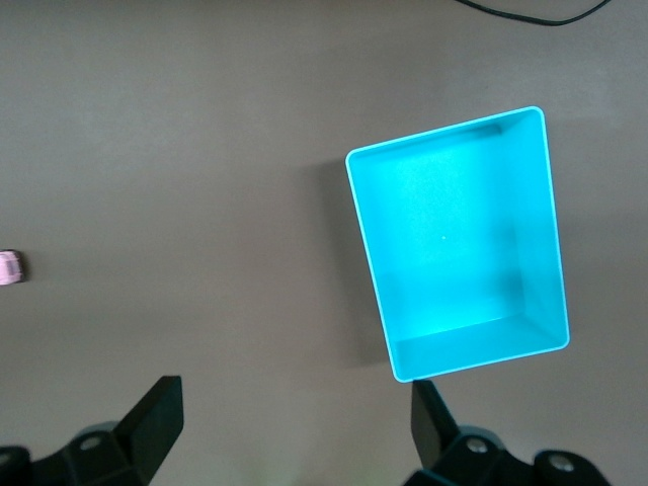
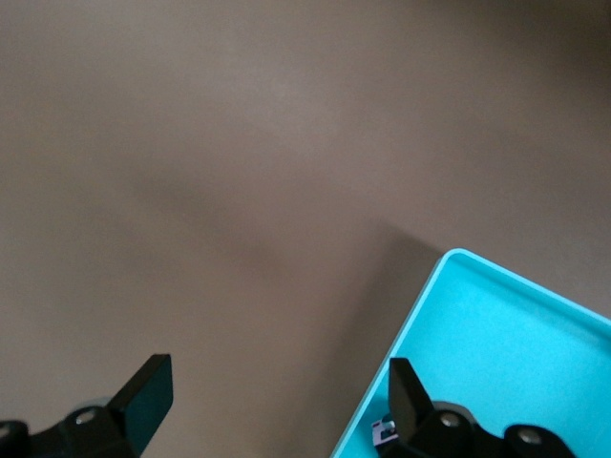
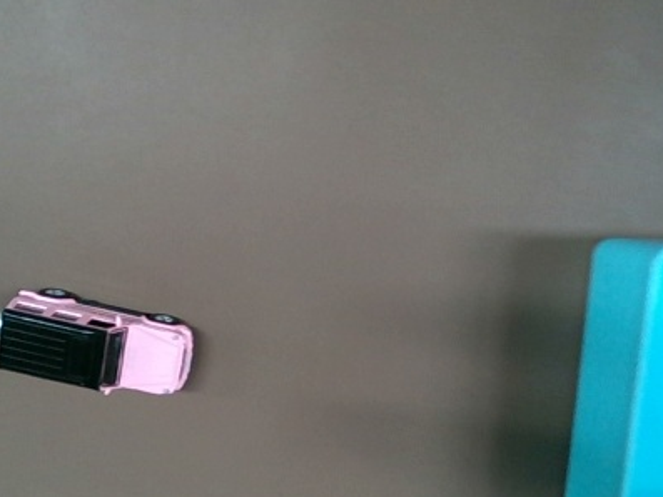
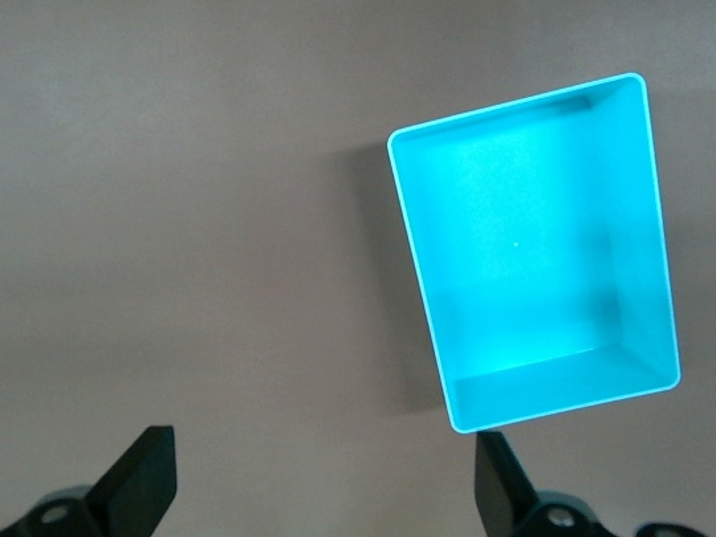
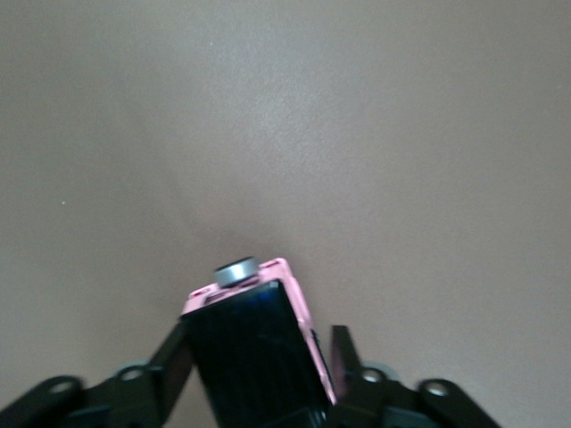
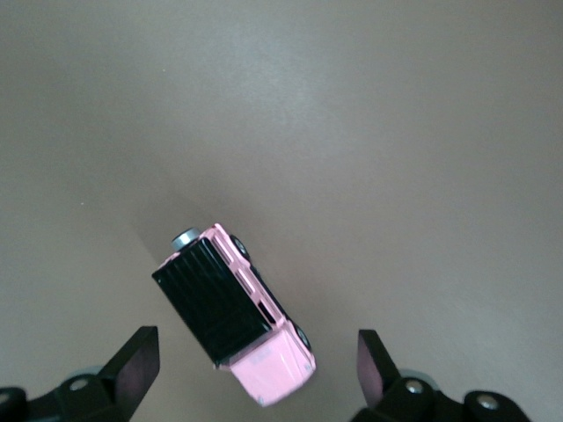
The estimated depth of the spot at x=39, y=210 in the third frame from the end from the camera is 598 mm.
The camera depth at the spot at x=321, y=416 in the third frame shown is 462 mm.
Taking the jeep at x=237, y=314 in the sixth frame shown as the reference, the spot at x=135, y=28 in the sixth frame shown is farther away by 64 mm.
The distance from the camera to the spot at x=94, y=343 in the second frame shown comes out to 506 mm.
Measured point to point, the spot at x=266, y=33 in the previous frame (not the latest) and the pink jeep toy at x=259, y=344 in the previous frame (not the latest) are 163 mm apart.
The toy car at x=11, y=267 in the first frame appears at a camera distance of 602 mm.
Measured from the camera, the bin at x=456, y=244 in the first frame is 591 mm away.
